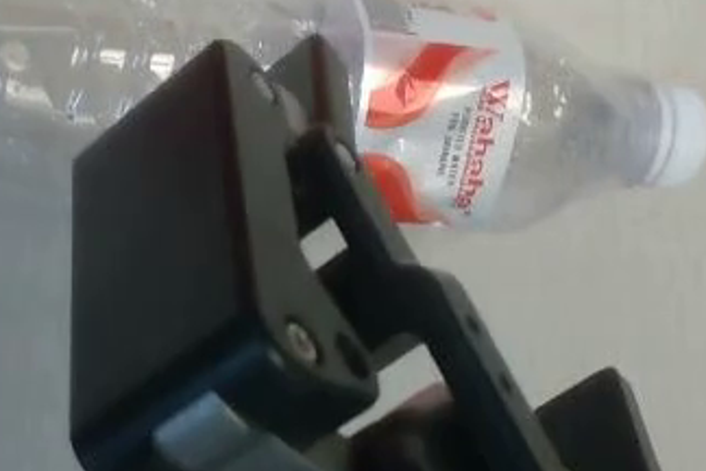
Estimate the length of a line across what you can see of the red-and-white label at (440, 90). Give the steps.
Physical span ~ 6.0 cm
Opposite edges: (440, 7), (440, 221)
Span in the image = 221 - 7 = 214 px
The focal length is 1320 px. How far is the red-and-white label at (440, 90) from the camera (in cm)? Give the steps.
Distance = focal length * physical span / span in the image = 1320 * 6.0 / 214 = 37.0 cm
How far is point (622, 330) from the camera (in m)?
0.509
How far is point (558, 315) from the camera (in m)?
0.499
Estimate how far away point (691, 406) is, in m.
0.538
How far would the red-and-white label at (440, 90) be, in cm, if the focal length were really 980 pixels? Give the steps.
Distance = focal length * physical span / span in the image = 980 * 6.0 / 214 = 27.5 cm
